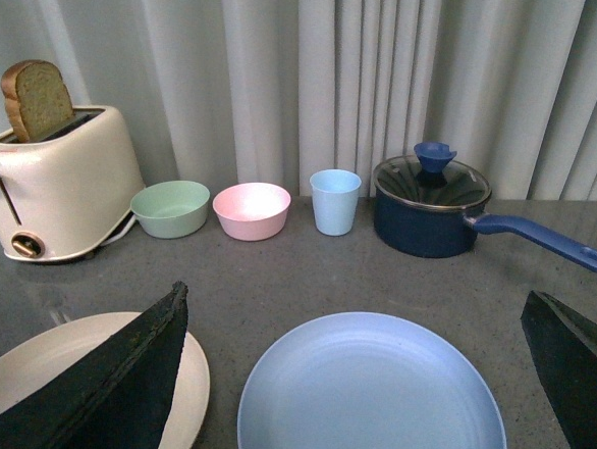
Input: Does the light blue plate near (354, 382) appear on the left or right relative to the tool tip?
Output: right
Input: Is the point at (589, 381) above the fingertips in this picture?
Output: no
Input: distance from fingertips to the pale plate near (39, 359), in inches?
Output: 16.7 in
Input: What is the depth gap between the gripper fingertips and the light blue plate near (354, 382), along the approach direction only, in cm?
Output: 18.1 cm
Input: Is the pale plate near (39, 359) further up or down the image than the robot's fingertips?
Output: down
